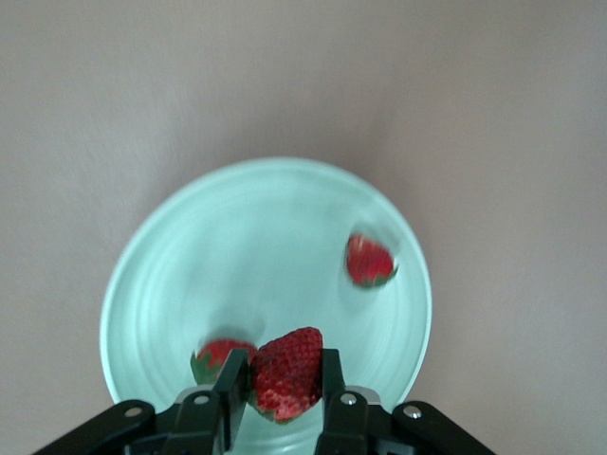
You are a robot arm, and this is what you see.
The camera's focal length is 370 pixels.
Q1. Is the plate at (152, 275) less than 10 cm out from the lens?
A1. No

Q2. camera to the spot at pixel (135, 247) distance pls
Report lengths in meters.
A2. 0.193 m

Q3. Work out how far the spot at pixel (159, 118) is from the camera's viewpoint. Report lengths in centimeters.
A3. 21.2 cm

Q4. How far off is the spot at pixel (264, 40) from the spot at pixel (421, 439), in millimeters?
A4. 221 mm

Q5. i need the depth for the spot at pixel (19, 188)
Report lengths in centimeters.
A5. 19.6 cm

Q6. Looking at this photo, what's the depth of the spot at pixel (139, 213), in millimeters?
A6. 213 mm

